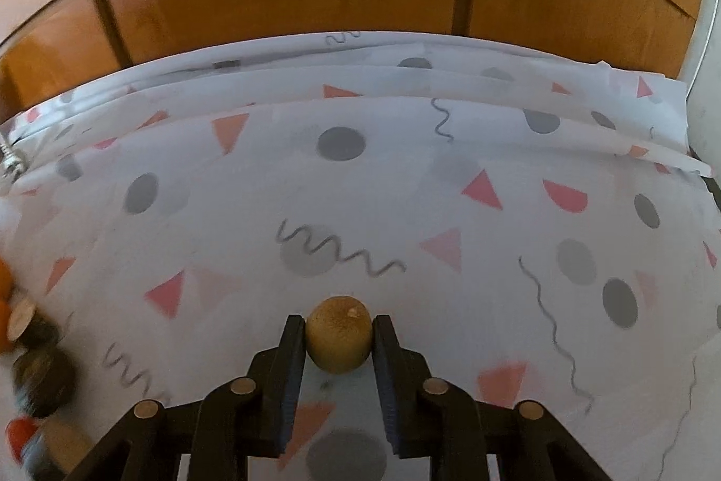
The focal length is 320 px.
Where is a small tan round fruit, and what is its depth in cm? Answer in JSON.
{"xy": [340, 320], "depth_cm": 11.0}
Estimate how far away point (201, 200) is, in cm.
18.5
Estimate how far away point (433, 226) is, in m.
0.164
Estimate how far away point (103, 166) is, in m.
0.201
